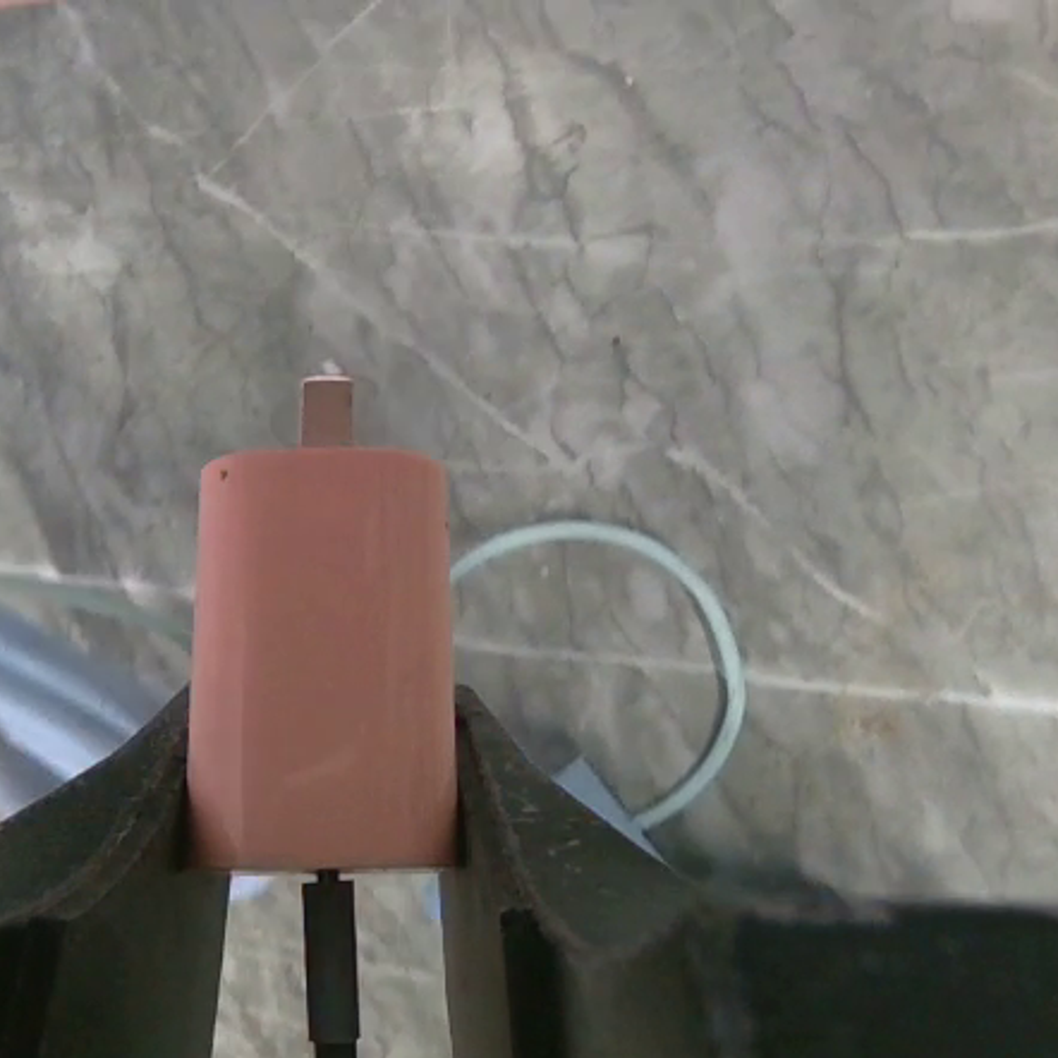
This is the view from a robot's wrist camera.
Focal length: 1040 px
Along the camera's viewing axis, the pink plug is 103 millimetres out.
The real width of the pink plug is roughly 26 millimetres.
